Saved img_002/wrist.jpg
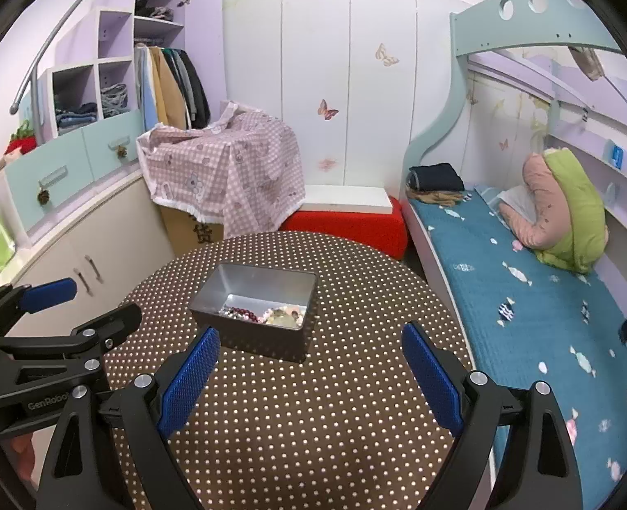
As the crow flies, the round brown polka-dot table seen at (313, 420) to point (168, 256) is 1203 millimetres.
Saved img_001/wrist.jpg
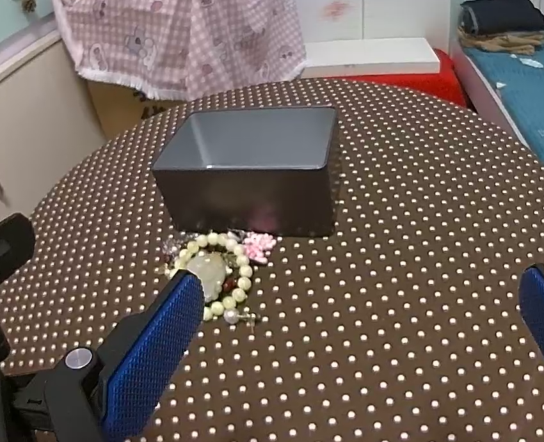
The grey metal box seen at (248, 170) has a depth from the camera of 291 millimetres.
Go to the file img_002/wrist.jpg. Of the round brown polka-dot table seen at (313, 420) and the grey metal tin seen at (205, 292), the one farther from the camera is the grey metal tin.
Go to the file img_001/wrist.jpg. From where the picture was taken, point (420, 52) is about 1375 millimetres away.
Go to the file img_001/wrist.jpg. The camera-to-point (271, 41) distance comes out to 1333 millimetres.
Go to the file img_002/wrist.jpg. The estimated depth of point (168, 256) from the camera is 1163 millimetres.
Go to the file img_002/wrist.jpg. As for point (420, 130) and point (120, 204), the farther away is point (420, 130).
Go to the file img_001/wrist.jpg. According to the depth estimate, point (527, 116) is 887 millimetres from the camera.
